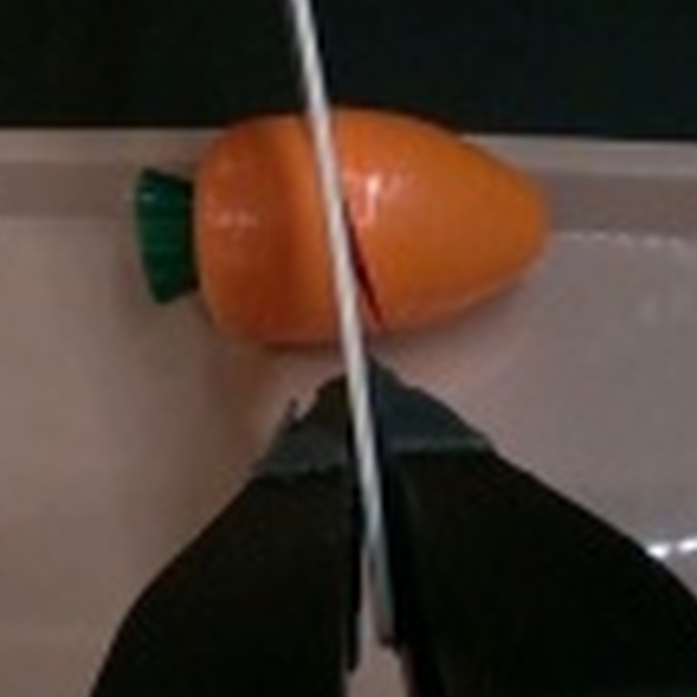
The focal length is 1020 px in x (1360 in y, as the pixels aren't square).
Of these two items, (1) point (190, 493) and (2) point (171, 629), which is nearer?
(2) point (171, 629)

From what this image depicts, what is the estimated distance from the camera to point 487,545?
0.318 ft

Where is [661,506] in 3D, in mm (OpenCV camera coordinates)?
(64, 24, 210)

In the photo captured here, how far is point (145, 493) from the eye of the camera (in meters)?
0.22

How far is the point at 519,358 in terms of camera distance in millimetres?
224

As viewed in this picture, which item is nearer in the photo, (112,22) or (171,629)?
(171,629)

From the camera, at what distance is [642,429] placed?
21.5cm

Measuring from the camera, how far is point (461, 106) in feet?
0.81

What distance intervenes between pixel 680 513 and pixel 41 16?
0.19 m

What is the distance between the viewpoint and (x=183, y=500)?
221 mm

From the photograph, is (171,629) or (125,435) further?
(125,435)

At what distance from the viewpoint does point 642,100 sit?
0.24 m

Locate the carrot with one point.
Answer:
(390,229)

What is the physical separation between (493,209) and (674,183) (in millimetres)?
42

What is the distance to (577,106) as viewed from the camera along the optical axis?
0.24 metres

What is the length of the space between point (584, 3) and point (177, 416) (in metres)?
0.13

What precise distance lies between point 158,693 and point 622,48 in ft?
0.67

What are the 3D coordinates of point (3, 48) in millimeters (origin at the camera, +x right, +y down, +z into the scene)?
(-95, -62, 273)
